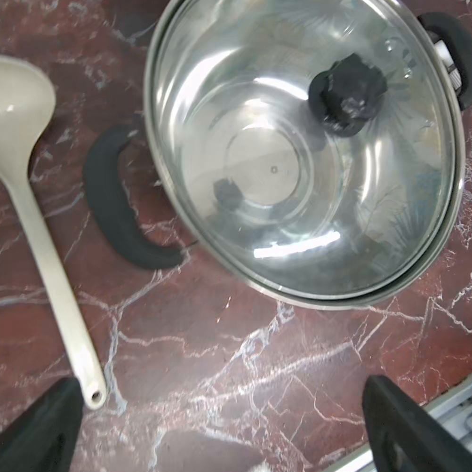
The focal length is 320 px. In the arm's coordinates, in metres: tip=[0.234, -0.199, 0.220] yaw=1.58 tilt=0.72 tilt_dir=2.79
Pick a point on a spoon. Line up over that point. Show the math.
Spoon: at (44, 243)
Spot straight below the gripper: (156, 313)
Error right in the picture ≈ -0.094 m
Error up in the picture ≈ 0.058 m
Picture right, in the arm's axes = (cos(yaw), sin(yaw)) = (cos(1.58), sin(1.58)) = (-0.009, 1.000)
Picture up, in the arm's axes = (-sin(yaw), cos(yaw)) = (-1.000, -0.009)
Move = error right × picture right + error up × picture up = -0.094 × (-0.009, 1.000) + 0.058 × (-1.000, -0.009) = (-0.057, -0.095) m
Goal = tip + move = (0.234, -0.199) + (-0.057, -0.095) = (0.177, -0.294) m
Length of the move = √((-0.057)² + (-0.095)²) = 0.111 m
Lined up to begin with (within 0.02 m)? 0.111 ≥ 0.02, so no
